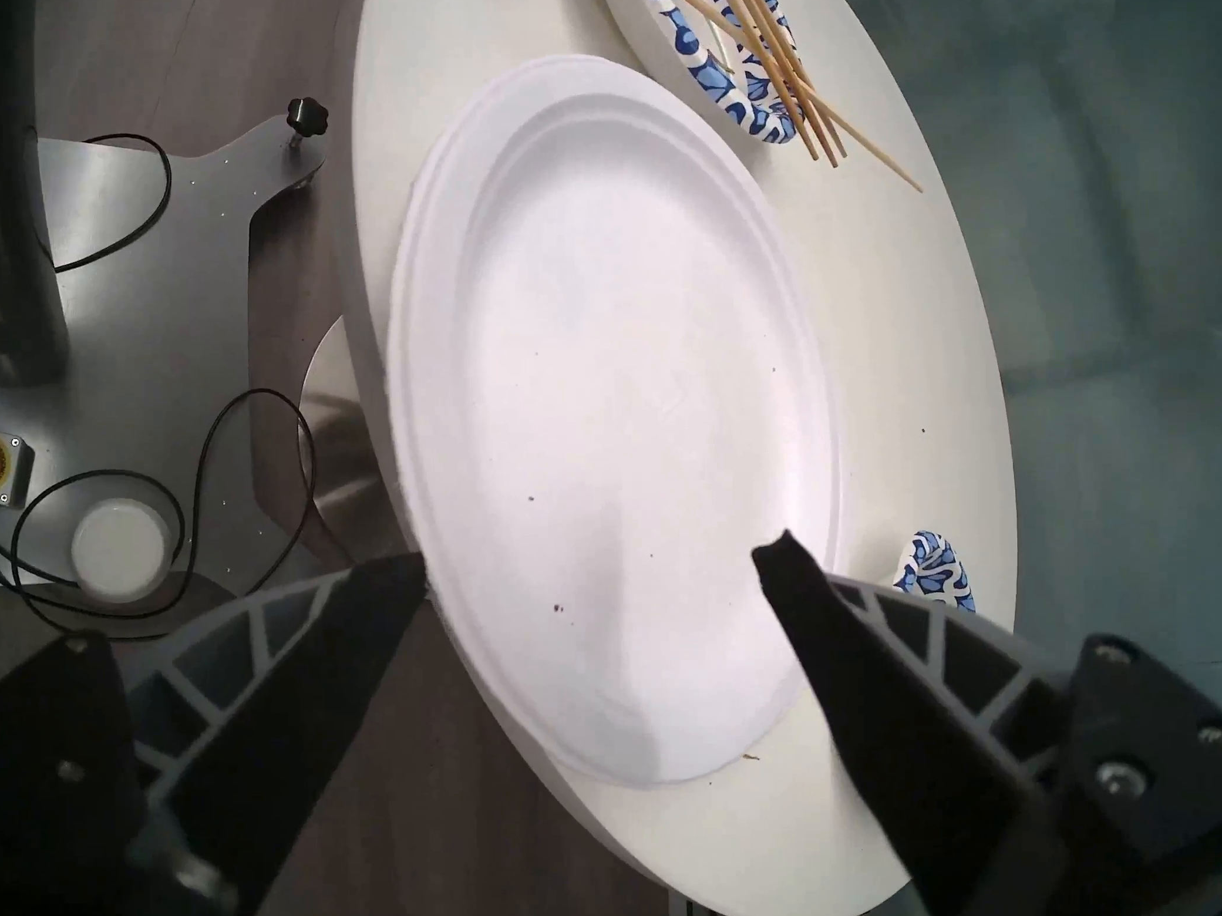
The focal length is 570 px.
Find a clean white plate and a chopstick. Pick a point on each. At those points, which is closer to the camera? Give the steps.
Clean white plate: pixel (612, 414), depth ~ 21.0 cm
Chopstick: pixel (758, 30), depth ~ 31.8 cm
Depths: 21.0 < 31.8
Answer: clean white plate
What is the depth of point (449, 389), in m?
0.155
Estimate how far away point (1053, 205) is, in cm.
79.9
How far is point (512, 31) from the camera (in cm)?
23.1
